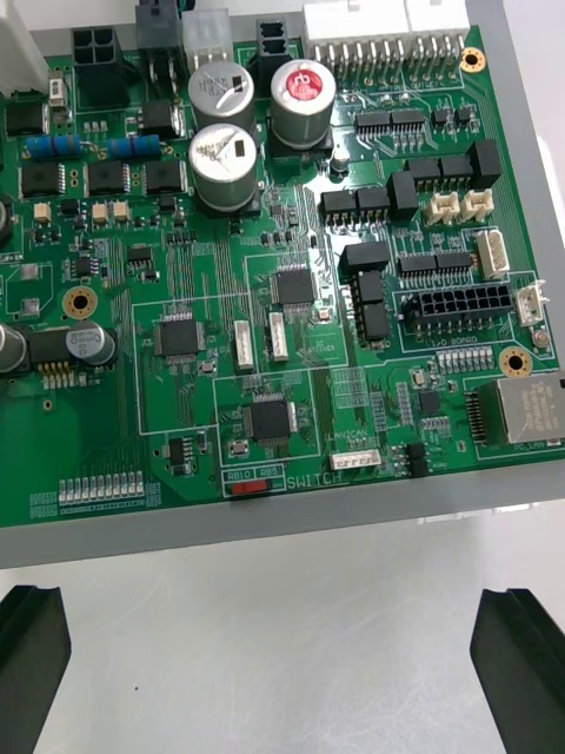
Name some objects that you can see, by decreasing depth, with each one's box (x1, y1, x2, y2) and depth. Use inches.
1. green circuit board: [0, 57, 565, 527], 4.9 in
2. gray metal tray: [0, 0, 565, 568], 4.5 in

